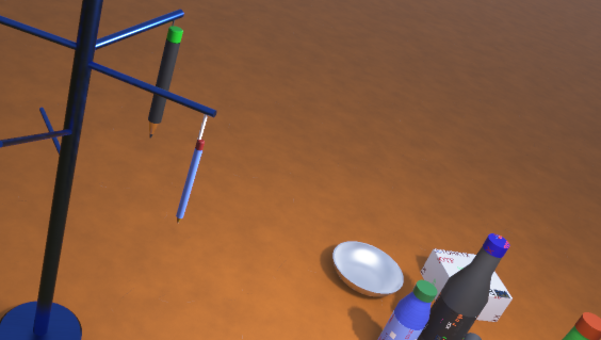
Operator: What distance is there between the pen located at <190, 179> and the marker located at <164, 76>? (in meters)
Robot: ~0.142 metres
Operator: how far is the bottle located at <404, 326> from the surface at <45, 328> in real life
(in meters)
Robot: Around 0.479 metres.
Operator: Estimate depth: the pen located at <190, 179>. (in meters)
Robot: Looks like 0.575 metres.
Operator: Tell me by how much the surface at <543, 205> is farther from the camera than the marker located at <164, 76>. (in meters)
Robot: 0.913 metres farther.
